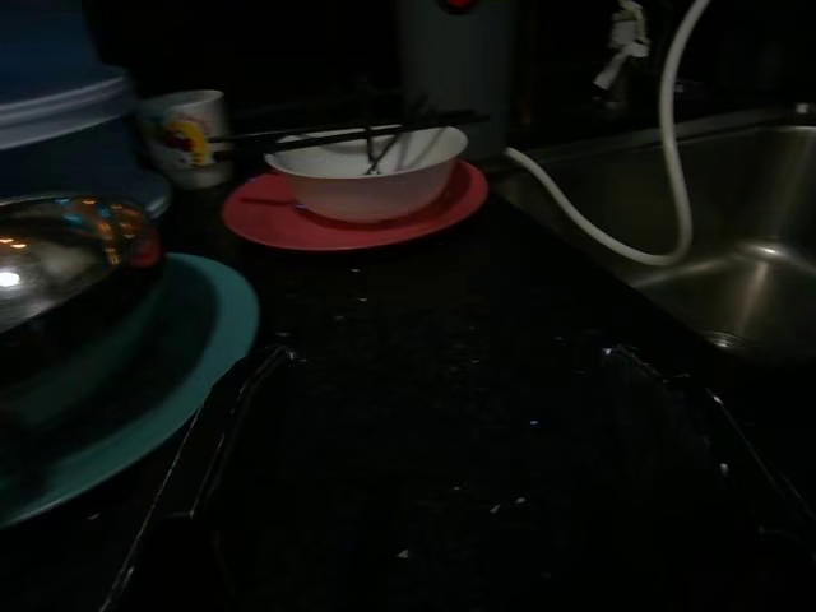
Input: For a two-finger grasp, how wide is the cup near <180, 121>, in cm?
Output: 7.4 cm
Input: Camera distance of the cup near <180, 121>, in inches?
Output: 19.1 in
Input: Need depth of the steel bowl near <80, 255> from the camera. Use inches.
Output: 10.9 in
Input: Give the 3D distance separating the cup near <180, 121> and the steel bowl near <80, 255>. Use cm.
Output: 25.6 cm
